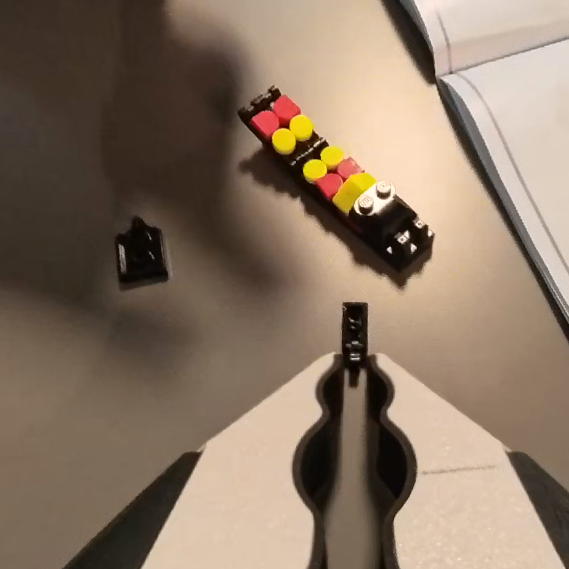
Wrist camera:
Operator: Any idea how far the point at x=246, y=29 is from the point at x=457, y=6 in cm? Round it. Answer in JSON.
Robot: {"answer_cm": 8}
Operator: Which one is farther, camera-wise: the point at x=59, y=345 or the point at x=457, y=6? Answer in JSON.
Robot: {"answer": "point at x=457, y=6"}
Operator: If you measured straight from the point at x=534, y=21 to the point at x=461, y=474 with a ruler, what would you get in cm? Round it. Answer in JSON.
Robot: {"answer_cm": 19}
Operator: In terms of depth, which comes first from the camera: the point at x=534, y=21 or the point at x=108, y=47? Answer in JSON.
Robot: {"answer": "point at x=534, y=21"}
